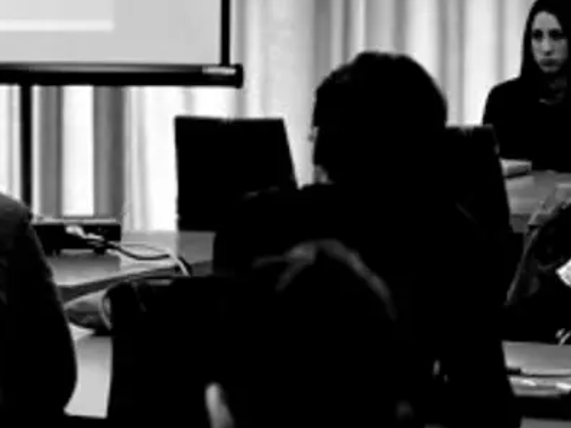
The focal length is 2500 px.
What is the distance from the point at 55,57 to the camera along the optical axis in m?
7.06

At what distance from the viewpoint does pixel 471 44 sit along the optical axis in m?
8.61

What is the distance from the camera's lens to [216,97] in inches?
345

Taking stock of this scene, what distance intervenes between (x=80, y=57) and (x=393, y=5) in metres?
1.90

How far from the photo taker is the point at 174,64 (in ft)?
23.0

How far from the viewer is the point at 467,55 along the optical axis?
28.3 feet

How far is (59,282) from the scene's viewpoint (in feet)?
15.8

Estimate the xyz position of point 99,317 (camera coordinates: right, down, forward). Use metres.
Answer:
(-0.32, 0.18, 4.32)

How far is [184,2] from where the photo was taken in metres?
7.00

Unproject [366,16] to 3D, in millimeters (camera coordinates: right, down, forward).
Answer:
(281, -686, 8688)

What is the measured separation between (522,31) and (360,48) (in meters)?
0.59

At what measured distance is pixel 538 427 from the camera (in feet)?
11.1

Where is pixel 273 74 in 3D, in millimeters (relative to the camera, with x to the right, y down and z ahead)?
(-41, -488, 8741)

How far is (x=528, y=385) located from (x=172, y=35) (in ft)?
12.0

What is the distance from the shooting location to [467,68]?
861 cm
